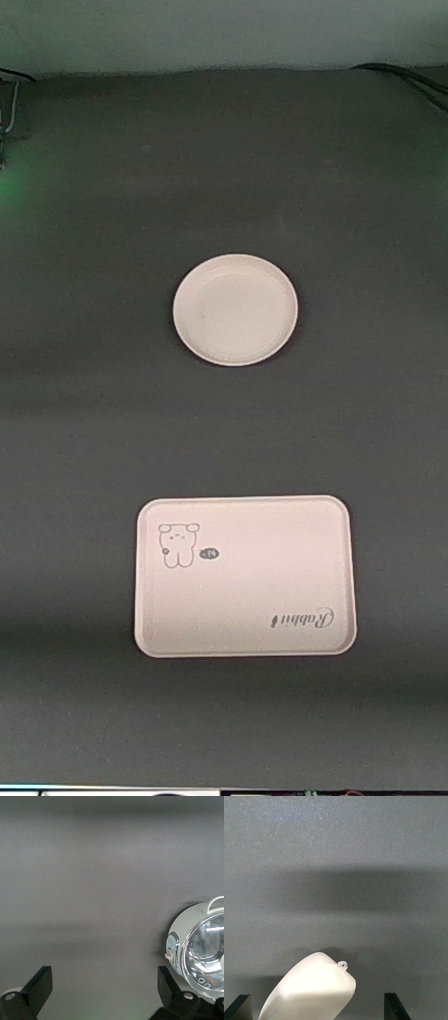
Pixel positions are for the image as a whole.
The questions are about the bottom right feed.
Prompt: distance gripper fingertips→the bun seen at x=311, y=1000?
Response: 2.7 cm, roughly.

